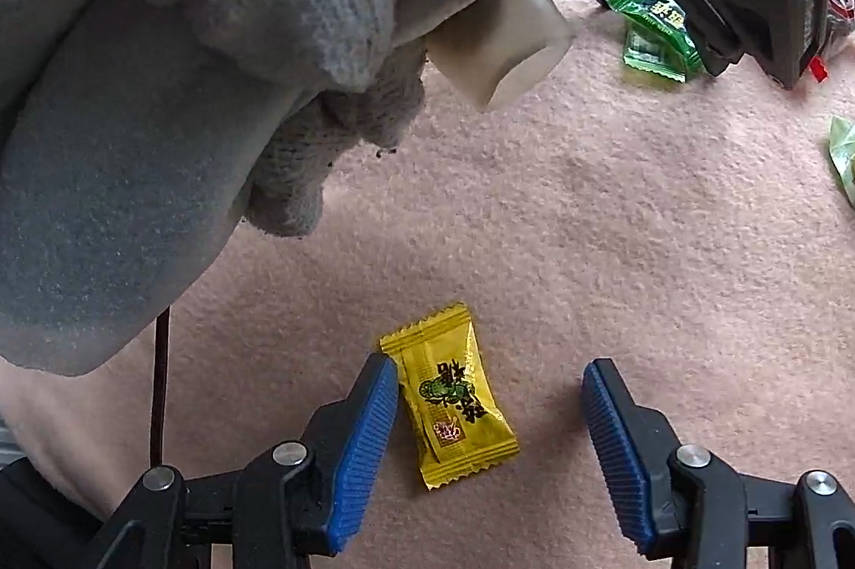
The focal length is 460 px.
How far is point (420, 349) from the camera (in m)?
0.127
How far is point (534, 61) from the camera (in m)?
0.097
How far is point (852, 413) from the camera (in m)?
0.111
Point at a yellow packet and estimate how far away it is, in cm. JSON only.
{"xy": [464, 433], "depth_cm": 11.6}
